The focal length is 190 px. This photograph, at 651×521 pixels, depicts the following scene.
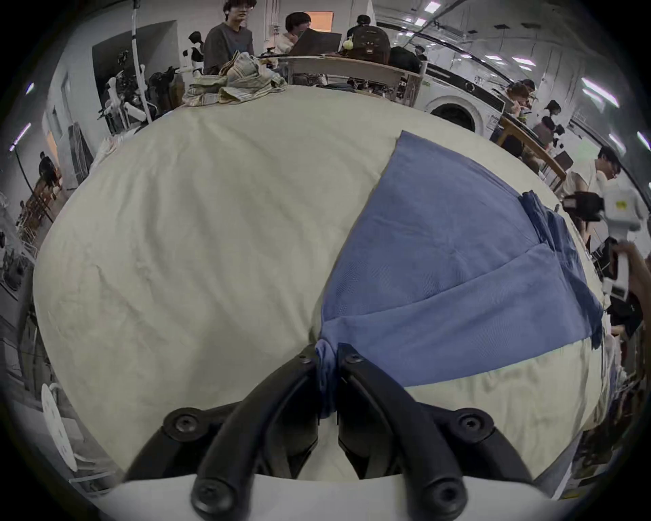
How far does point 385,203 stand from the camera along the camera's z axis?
0.606 ft

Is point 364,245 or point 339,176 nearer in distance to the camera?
point 364,245

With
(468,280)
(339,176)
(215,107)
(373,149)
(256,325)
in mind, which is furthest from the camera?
(215,107)

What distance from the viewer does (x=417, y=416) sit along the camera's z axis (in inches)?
1.89

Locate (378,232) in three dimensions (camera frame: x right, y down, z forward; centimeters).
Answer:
(4.6, -2.5, 16.5)

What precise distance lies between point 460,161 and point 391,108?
1.273 ft

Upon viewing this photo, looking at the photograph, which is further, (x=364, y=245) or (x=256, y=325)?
(x=364, y=245)

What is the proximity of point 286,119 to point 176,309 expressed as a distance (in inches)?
14.18

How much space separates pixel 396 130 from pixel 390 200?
0.875 ft

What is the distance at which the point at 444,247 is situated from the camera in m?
0.16

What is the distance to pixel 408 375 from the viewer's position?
113mm

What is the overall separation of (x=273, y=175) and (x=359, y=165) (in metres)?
0.11

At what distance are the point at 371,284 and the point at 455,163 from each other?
0.984 ft

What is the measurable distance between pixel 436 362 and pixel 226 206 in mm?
228

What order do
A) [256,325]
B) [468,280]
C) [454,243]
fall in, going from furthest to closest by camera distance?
[454,243], [468,280], [256,325]

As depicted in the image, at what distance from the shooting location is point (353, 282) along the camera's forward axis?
14.0 centimetres

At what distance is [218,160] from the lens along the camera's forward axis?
8.31 inches

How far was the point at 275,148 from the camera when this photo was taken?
0.23m

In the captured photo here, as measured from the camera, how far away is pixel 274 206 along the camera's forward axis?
172 millimetres

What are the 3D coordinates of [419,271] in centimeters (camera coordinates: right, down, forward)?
(7.8, 0.9, 14.8)

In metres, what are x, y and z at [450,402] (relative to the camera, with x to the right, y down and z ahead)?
(0.096, 0.109, 0.102)

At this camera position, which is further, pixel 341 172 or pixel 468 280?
pixel 341 172

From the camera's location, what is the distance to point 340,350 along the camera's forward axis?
0.318 ft
